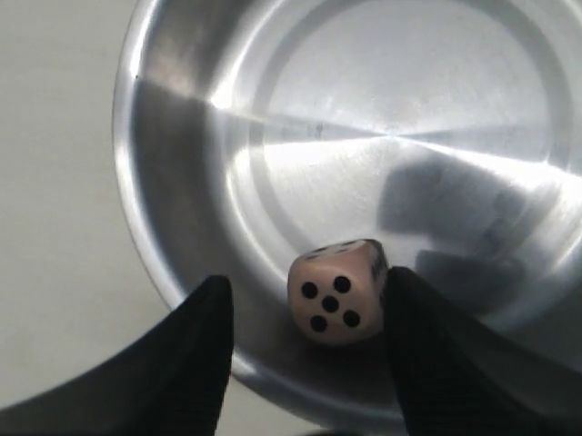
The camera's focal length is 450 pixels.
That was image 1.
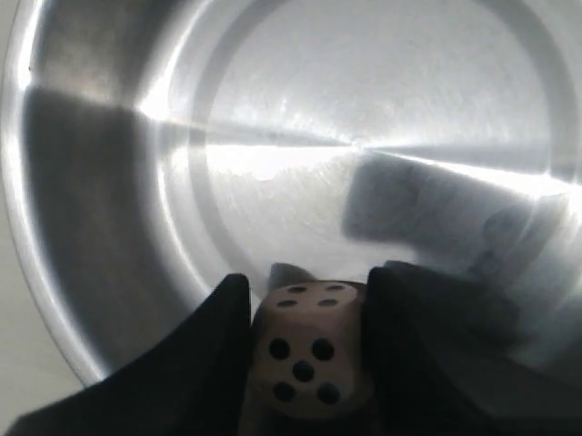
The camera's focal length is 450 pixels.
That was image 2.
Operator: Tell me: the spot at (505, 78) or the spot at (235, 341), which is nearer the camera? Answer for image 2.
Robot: The spot at (235, 341).
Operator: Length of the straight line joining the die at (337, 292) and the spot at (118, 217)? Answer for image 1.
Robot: 116 millimetres.
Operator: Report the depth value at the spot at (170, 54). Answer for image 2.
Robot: 147 millimetres.
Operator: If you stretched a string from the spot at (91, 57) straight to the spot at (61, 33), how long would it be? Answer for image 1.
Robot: 22 millimetres.
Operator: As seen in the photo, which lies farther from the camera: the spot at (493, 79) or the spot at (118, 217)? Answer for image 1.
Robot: The spot at (118, 217).
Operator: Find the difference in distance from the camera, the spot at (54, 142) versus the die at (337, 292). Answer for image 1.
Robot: 76 millimetres.
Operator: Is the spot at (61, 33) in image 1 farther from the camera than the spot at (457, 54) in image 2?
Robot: Yep.
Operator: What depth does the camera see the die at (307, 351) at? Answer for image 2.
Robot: 104 millimetres.
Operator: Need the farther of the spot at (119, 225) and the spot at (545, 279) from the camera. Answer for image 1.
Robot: The spot at (119, 225).
